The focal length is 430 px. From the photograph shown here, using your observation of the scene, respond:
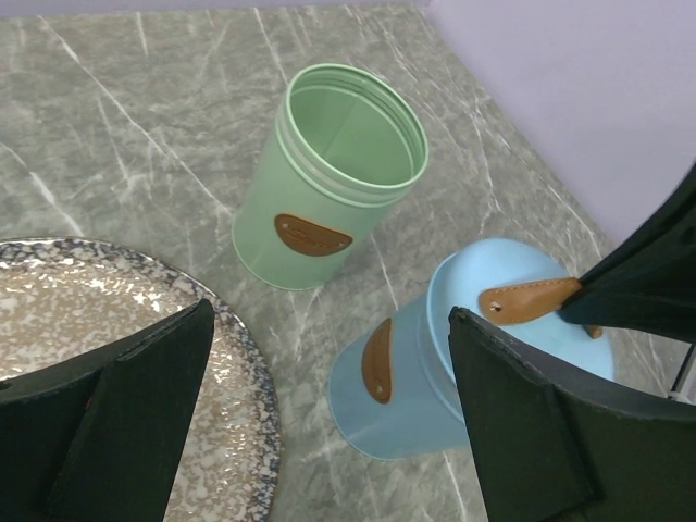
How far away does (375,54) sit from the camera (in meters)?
0.61

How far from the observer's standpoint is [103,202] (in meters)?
0.34

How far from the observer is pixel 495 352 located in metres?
0.10

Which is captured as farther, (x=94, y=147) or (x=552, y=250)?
(x=552, y=250)

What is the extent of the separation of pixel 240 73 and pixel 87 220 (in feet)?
0.80

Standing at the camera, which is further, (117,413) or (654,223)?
(654,223)

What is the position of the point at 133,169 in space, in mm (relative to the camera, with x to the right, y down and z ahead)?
(-184, -82, 365)

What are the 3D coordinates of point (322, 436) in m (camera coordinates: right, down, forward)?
(-0.019, 0.135, 0.330)

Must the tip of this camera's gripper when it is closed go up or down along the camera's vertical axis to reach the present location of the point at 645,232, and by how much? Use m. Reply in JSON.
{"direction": "up", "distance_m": 0.032}

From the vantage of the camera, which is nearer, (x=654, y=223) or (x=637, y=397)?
(x=637, y=397)

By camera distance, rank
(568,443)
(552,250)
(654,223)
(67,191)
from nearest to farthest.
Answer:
(568,443) < (654,223) < (67,191) < (552,250)

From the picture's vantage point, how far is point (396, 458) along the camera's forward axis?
33.3 cm

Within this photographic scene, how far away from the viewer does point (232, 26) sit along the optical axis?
50.3cm

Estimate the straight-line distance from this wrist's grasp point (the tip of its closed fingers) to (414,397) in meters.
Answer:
0.12

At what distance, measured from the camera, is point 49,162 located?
0.34m

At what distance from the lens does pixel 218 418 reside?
296mm

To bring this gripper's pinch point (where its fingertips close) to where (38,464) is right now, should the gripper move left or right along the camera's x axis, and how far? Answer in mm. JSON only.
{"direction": "left", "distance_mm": 43}

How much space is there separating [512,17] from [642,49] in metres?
0.20

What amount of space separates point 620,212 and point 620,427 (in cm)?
74.6

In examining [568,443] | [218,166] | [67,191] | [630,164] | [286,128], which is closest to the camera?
[568,443]

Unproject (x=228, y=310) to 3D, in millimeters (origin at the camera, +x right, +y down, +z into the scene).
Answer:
(-88, 35, 320)

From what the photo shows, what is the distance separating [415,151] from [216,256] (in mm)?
185

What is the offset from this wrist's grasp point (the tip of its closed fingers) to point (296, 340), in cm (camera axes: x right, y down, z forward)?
(-3.6, 4.7, 20.8)

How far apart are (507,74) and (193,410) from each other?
76.3 centimetres

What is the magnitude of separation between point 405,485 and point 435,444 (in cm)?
9.6

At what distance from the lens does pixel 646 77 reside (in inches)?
23.06

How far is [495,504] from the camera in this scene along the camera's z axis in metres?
0.10
